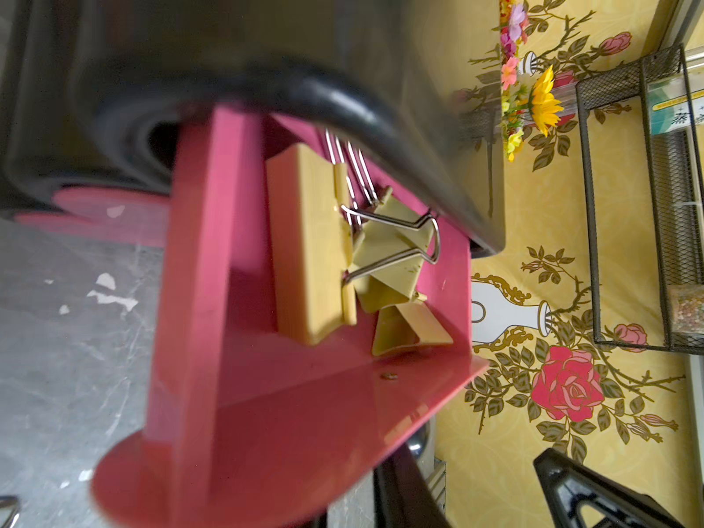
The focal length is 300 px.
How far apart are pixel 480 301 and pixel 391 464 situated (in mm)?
659

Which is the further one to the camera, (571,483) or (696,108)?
(696,108)

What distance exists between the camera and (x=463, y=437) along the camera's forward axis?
2.127 feet

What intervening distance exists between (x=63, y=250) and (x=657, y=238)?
703 millimetres

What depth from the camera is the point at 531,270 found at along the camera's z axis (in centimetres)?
62.6

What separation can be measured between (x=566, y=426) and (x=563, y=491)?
1.681 ft

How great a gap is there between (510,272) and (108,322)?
680 millimetres

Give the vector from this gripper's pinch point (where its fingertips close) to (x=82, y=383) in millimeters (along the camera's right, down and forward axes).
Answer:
(-141, 11, 57)

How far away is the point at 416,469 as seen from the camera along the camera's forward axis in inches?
2.79

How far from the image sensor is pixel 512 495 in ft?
1.927

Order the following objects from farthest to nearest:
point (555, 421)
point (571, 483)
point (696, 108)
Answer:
1. point (555, 421)
2. point (696, 108)
3. point (571, 483)

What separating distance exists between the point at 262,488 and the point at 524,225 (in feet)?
2.340

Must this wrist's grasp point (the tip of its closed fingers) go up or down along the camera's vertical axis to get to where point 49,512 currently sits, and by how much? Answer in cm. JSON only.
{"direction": "down", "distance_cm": 6.5}

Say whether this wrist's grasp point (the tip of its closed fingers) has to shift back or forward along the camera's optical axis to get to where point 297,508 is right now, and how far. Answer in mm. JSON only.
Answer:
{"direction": "back", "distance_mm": 40}

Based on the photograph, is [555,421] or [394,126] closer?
[394,126]

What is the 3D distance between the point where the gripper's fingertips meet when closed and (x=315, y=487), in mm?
37

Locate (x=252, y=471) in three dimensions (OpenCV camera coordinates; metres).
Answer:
(-0.021, 0.041, 0.063)

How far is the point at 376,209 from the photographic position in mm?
137

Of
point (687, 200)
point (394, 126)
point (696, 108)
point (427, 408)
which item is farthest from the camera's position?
point (687, 200)

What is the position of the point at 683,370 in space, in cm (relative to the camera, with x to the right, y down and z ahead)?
(53.6, 16.1, 49.0)

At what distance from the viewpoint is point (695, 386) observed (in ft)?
1.525

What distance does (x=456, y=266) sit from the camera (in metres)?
0.185

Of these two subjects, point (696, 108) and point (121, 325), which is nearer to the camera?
point (121, 325)

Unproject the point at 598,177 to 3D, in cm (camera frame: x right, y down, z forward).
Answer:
(48.4, -16.0, 58.5)

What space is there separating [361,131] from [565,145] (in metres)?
0.759

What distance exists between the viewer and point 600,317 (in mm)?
553

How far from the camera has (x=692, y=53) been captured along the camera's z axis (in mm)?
462
